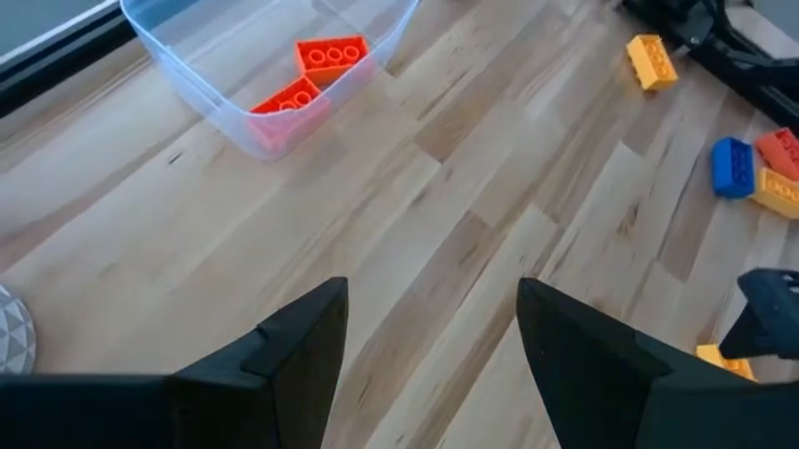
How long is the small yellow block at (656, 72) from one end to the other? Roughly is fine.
I'd put the small yellow block at (656, 72) at 71 millimeters.
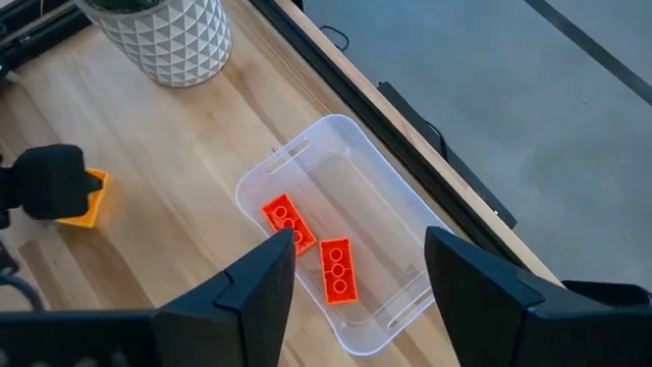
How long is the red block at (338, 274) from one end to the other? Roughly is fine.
I'd put the red block at (338, 274) at 64 millimeters.
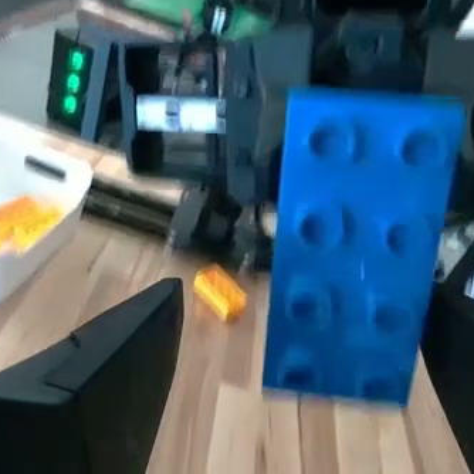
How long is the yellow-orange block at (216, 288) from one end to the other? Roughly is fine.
I'd put the yellow-orange block at (216, 288) at 73 millimeters.
